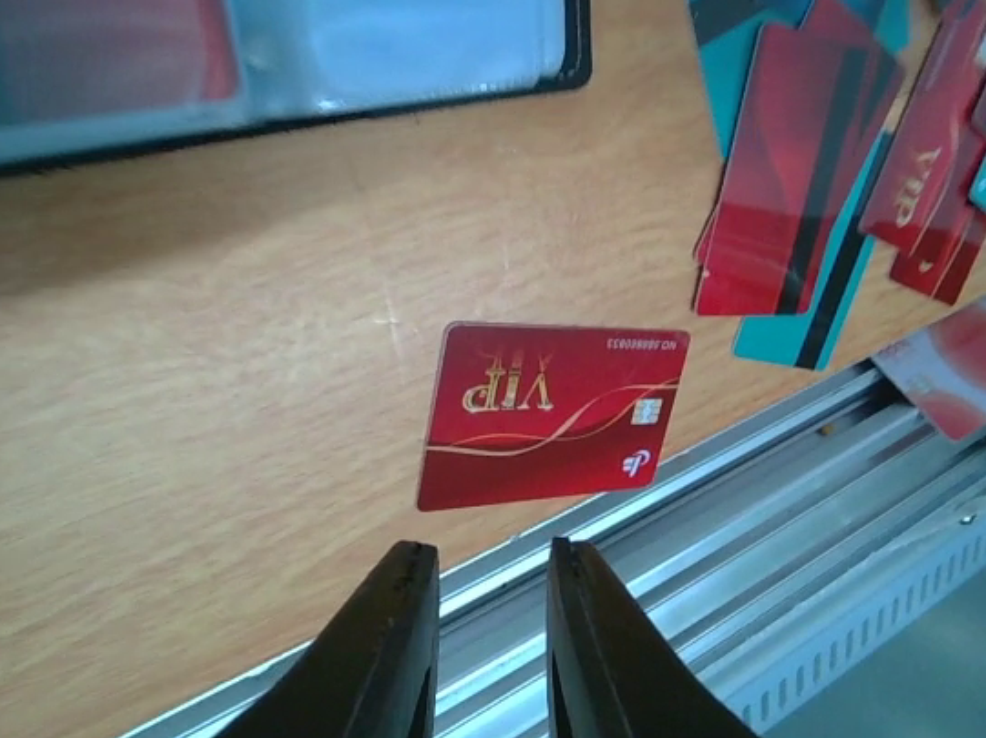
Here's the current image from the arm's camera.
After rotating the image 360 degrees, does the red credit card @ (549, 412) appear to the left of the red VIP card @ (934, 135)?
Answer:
yes
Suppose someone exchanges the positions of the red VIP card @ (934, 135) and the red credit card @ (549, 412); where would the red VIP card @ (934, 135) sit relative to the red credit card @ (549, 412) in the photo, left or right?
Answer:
left
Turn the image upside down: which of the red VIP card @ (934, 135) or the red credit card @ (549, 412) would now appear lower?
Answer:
the red VIP card
